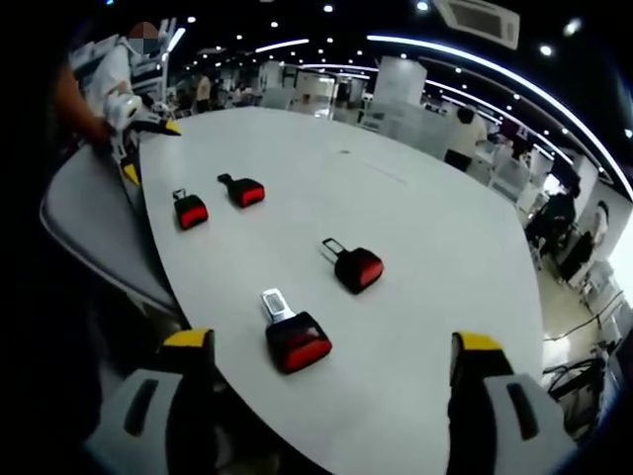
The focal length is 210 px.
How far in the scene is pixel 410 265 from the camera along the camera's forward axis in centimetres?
30.2

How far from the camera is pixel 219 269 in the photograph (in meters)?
0.24

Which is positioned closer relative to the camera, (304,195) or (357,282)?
(357,282)

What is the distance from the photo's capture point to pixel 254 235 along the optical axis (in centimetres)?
30.1

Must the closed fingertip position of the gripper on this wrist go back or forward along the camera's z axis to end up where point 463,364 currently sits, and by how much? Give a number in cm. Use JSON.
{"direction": "back", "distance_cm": 6.1}

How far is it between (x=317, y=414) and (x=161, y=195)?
0.48 metres

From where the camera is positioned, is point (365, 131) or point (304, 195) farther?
point (365, 131)

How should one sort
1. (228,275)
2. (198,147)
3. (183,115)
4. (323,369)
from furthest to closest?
1. (183,115)
2. (198,147)
3. (228,275)
4. (323,369)

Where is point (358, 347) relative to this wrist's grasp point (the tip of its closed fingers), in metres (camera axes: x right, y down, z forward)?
(0.032, 0.050, 0.071)

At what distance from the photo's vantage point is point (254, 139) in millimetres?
702

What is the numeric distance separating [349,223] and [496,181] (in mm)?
2771

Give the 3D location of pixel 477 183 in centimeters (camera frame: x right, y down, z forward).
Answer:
(78.8, -29.8, 83.3)

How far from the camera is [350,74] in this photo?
485.0 cm

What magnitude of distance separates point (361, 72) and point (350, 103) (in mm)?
1242

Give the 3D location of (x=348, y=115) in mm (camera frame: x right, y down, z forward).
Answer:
(672, -3427, 4911)

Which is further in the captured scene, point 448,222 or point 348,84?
point 348,84

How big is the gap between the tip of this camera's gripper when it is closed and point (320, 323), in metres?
0.09

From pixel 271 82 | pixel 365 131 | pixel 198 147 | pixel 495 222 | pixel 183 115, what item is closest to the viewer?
pixel 495 222

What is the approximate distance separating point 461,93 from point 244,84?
6.07 metres

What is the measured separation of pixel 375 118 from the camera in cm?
265.8

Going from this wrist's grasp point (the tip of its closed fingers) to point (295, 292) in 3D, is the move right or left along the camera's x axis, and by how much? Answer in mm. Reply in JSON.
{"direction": "left", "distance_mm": 38}

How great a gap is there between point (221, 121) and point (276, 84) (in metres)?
5.54

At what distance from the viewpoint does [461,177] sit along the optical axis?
2.652ft

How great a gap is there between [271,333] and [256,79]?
21.400ft

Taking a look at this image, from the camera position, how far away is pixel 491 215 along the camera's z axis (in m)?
0.55

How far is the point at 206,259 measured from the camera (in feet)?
0.82

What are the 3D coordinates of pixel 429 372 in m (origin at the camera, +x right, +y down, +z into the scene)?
(0.118, 0.146, 0.177)
